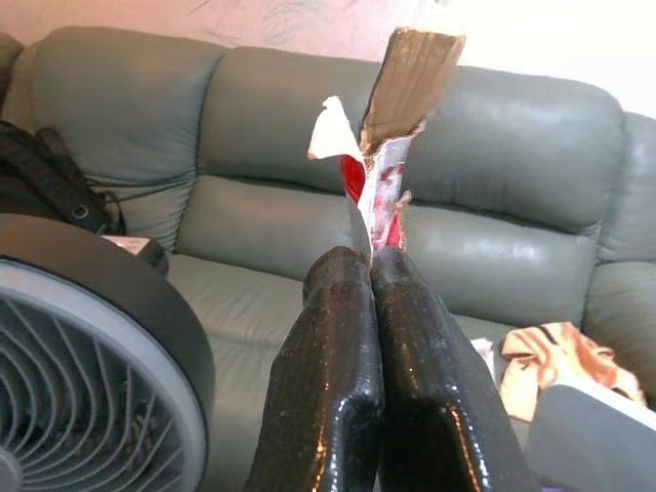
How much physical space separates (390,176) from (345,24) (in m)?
1.27

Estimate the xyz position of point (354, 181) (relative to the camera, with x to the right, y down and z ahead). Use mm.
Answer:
(7, -15, 108)

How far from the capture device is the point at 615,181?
0.96 metres

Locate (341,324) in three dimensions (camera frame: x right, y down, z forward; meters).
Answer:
(0.002, 0.013, 0.064)

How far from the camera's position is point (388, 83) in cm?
11.1

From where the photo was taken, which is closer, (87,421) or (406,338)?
(406,338)

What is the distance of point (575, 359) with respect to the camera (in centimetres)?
80.2

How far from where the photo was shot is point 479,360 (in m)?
0.06

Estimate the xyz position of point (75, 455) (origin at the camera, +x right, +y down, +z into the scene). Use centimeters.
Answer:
(-15.7, 13.3, 25.9)

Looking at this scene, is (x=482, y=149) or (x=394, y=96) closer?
(x=394, y=96)

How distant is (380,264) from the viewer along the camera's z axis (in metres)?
0.09

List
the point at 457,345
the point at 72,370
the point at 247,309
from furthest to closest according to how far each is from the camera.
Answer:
the point at 247,309
the point at 72,370
the point at 457,345

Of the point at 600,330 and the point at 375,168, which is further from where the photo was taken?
the point at 600,330

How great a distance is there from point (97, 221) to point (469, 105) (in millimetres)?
929

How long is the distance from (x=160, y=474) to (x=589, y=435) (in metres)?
0.42

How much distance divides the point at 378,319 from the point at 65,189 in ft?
3.73

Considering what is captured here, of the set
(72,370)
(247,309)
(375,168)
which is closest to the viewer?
(375,168)

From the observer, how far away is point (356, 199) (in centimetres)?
10.6

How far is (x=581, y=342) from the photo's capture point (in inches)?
32.65

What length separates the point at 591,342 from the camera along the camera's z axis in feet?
2.74

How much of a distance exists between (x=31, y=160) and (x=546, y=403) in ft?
3.75

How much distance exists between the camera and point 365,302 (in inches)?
2.77

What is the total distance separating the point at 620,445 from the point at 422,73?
18.86 inches
